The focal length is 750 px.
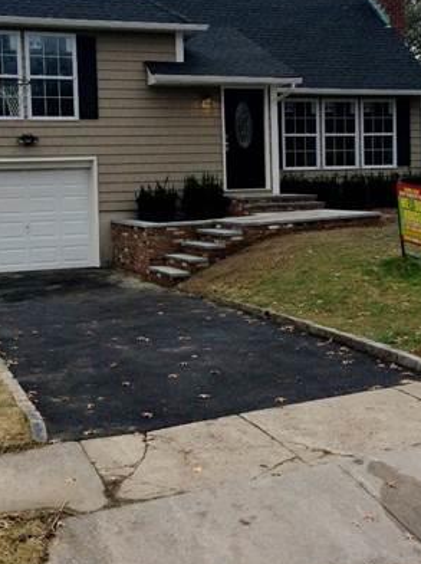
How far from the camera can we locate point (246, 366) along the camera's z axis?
665 centimetres

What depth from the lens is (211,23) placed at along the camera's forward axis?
1766 cm

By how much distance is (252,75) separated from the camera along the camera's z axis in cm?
1507

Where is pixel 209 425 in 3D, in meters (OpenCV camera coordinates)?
(-0.01, 0.96, 5.16)

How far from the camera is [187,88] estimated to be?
15141mm

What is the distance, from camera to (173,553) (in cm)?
361

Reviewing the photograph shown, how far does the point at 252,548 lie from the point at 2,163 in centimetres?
1168

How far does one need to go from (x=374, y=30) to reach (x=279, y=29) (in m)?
2.72

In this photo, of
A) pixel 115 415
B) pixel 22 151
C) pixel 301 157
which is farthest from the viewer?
pixel 301 157

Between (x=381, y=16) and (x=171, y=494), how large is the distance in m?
18.1

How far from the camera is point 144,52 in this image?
582 inches

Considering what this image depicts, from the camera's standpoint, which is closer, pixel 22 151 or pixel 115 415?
pixel 115 415

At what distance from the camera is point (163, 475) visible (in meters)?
4.37

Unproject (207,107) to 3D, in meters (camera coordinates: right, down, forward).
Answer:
(-0.06, -3.63, 15.30)

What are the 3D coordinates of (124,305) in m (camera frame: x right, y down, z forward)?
(-1.16, 0.31, 10.15)

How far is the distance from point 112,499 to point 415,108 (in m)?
16.0

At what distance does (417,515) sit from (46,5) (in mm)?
12593

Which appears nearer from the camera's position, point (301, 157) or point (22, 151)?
point (22, 151)

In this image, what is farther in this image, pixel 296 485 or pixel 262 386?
pixel 262 386

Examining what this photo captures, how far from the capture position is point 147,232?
43.5 feet

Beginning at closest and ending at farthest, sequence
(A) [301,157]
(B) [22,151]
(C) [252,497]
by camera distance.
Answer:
(C) [252,497], (B) [22,151], (A) [301,157]

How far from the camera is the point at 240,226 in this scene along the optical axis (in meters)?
12.7

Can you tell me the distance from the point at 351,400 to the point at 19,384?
8.68 ft
